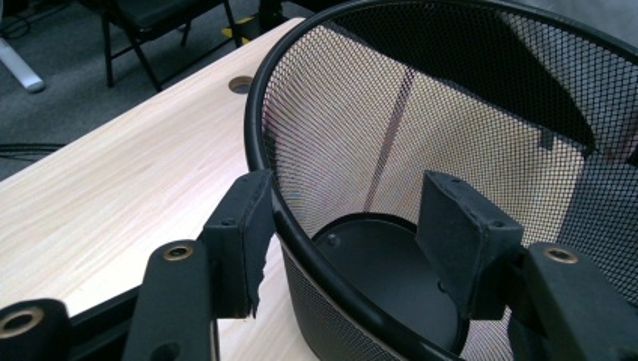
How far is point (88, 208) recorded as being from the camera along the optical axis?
0.399m

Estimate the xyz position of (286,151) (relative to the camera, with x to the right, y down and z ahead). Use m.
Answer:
(-0.020, -0.018, 0.208)

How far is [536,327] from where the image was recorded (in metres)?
0.063

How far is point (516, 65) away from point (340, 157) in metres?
0.134

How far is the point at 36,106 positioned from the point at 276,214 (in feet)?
5.731

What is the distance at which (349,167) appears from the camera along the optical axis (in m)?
0.263

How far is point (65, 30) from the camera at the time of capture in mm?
1688

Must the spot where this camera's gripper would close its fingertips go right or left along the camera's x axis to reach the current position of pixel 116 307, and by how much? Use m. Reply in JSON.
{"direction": "left", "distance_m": 0.049}

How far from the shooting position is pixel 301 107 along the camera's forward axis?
209 mm

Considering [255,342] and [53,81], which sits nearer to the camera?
[255,342]

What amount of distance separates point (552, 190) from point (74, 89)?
5.846 ft

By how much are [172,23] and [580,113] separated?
1238mm

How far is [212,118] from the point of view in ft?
1.661

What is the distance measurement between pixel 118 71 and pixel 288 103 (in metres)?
1.672

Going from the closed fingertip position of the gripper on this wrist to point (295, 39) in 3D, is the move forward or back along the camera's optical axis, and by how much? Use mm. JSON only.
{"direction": "forward", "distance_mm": 74}

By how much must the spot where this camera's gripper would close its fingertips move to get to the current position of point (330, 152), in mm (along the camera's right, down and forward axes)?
(-1, -27, 132)

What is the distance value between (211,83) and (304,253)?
53.3cm

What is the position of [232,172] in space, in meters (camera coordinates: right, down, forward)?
(-0.116, -0.010, 0.447)

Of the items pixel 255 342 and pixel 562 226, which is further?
pixel 255 342

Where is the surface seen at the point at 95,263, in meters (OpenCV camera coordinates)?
(-0.247, 0.094, 0.360)

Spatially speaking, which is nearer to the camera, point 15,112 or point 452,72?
point 452,72

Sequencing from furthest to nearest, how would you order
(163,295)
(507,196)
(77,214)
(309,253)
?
1. (77,214)
2. (507,196)
3. (309,253)
4. (163,295)

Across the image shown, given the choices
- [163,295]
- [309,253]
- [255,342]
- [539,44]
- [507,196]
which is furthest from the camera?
[255,342]

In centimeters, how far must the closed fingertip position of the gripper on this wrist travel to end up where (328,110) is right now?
12.8

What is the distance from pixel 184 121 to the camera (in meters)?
0.499

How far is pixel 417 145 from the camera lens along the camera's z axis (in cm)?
25.6

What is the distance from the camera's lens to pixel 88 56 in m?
1.572
